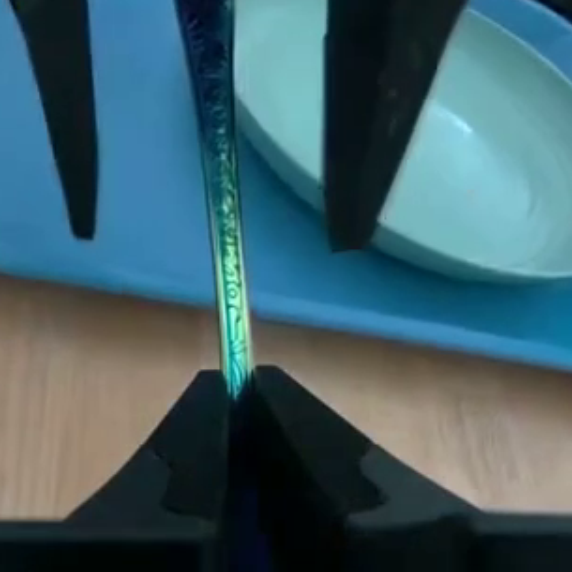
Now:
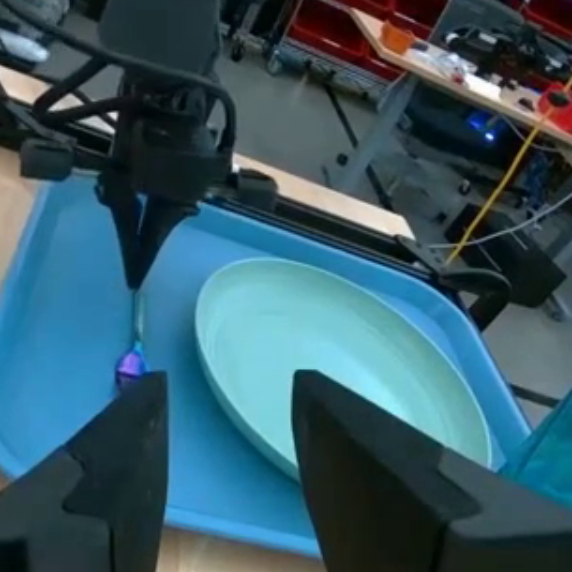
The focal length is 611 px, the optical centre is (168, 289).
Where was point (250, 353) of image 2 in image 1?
[295, 89]
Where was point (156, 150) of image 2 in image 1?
out of view
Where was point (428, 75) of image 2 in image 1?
out of view
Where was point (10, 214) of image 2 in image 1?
out of view
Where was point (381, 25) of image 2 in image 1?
out of view
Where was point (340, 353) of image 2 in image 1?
hidden
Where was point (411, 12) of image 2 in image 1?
out of view
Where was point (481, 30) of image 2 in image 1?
out of view
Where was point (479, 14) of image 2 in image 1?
out of view
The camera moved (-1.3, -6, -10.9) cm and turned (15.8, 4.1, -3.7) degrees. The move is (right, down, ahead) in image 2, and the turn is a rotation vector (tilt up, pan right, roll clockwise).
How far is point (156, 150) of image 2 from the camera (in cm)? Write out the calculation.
In image 1: out of view, so can't triangulate
Depth ≈ 36.0 cm
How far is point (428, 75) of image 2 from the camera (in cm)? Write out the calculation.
In image 1: out of view, so can't triangulate
Depth ≈ 210.6 cm
